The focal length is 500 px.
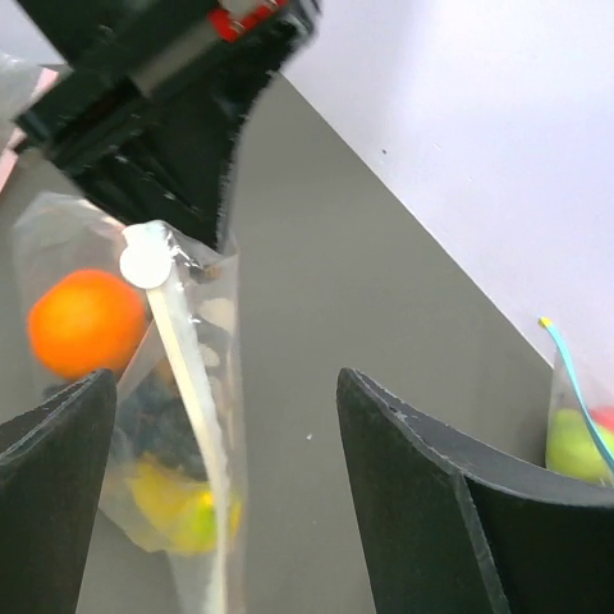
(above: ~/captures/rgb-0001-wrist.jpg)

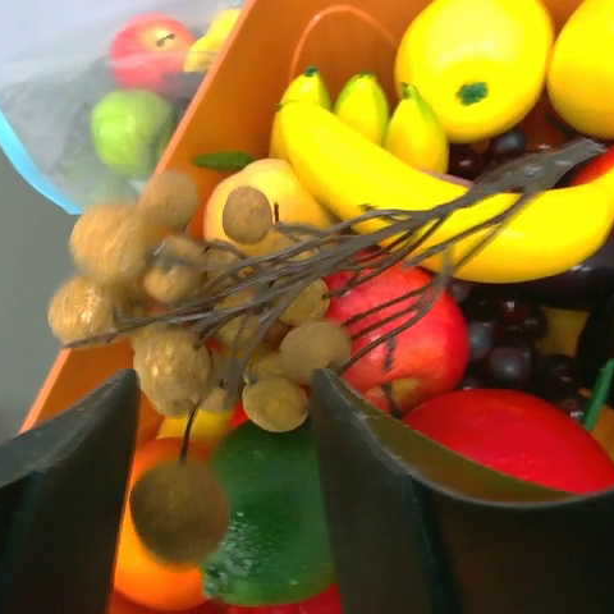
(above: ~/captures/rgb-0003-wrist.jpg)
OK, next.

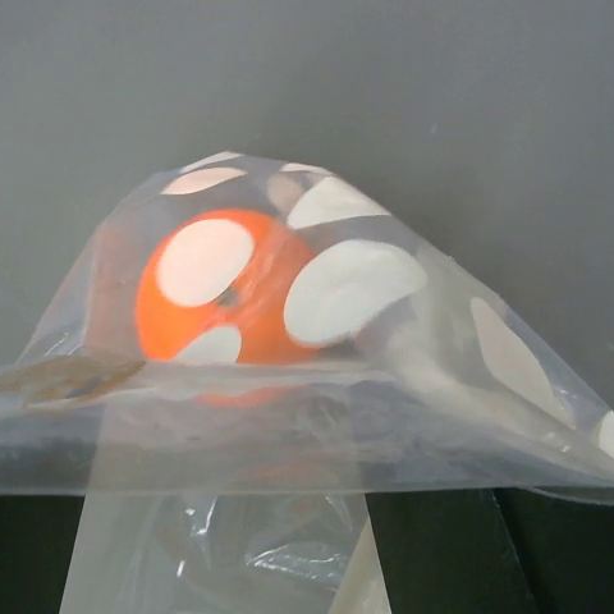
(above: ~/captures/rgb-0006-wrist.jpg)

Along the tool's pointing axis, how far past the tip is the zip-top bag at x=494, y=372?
About 0.027 meters
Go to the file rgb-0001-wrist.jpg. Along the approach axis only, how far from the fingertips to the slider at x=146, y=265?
About 0.046 meters
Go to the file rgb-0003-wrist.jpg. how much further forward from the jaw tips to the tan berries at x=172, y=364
About 0.006 meters
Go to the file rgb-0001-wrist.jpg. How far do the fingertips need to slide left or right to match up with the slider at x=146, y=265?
0.028 meters left
